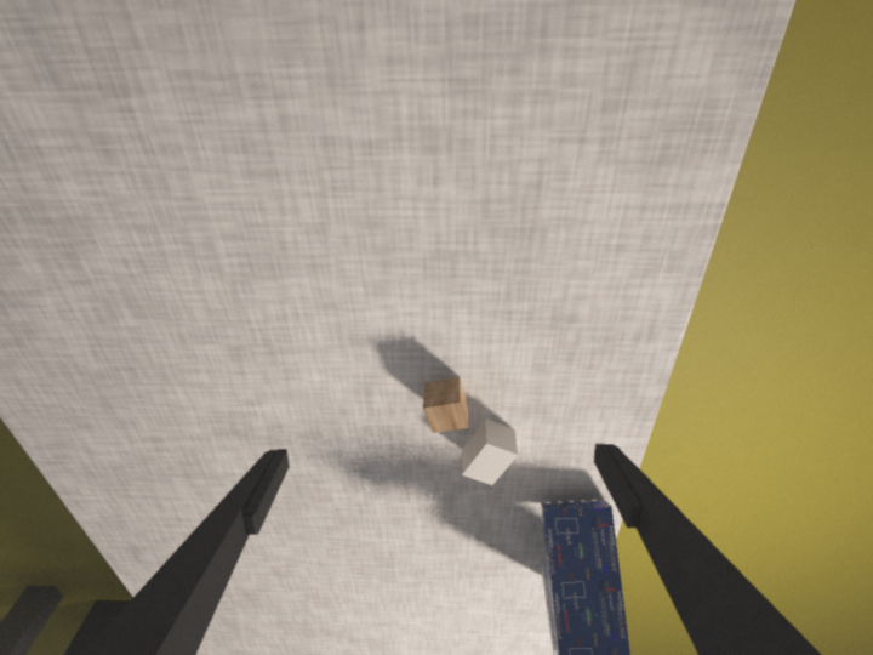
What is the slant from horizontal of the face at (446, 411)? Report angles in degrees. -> 0°.
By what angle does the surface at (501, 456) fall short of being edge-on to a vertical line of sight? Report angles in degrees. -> 89°.
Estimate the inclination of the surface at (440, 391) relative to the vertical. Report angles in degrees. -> 0°.
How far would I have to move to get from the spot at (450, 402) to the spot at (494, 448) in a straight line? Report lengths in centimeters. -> 6 centimeters.
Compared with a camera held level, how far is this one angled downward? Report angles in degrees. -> 55°.
